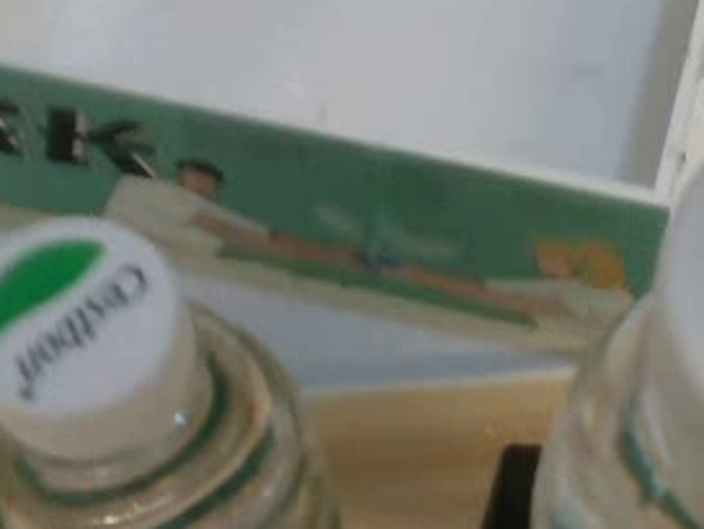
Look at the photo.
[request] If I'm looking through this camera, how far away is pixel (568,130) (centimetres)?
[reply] 45.3
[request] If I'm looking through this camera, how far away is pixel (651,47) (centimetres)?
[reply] 46.4
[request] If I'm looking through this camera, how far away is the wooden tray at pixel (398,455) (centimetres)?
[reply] 40.8
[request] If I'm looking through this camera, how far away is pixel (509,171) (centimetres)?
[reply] 36.1
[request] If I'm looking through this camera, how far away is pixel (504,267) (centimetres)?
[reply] 40.4
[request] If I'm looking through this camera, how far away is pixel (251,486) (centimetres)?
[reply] 26.1
